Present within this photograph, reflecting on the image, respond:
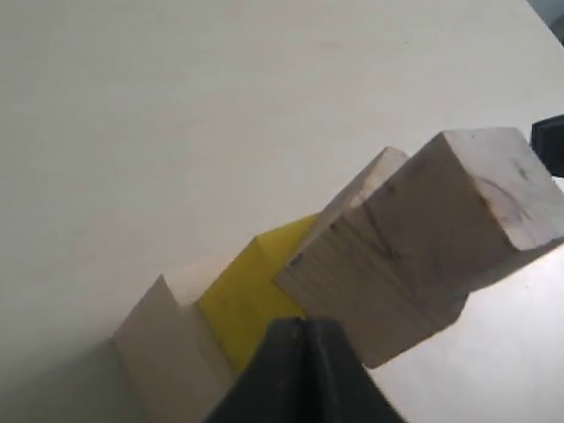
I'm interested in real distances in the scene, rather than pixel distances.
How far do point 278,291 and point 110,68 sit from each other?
26.5 centimetres

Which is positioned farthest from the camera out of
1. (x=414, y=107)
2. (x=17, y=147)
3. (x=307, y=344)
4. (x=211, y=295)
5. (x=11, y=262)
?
(x=414, y=107)

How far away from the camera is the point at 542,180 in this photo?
180mm

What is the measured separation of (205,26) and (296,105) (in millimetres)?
99

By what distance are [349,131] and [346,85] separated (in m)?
0.058

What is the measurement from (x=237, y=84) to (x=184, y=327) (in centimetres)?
26.3

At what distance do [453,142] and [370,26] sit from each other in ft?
1.641

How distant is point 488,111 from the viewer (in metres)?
0.661

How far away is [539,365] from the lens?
48.5 cm

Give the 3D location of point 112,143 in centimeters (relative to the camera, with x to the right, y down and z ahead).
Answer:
(-10.9, -4.4, 39.6)

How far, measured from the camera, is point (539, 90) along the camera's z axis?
0.754 metres

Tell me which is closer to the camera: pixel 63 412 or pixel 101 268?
pixel 63 412

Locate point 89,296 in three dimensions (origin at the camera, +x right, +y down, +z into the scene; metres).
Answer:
(-0.104, 0.046, 0.335)

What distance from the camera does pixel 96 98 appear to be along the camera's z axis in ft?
1.339

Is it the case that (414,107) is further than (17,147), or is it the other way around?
(414,107)

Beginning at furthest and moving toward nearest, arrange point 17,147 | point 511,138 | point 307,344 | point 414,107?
1. point 414,107
2. point 17,147
3. point 511,138
4. point 307,344

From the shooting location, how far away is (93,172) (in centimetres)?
37.7

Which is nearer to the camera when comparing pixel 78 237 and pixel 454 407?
pixel 78 237

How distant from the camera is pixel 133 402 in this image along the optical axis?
12.49 inches

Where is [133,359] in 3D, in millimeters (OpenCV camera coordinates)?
(-75, 75, 313)

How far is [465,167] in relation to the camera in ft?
0.535

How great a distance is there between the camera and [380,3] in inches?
26.36

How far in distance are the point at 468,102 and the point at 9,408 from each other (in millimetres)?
530
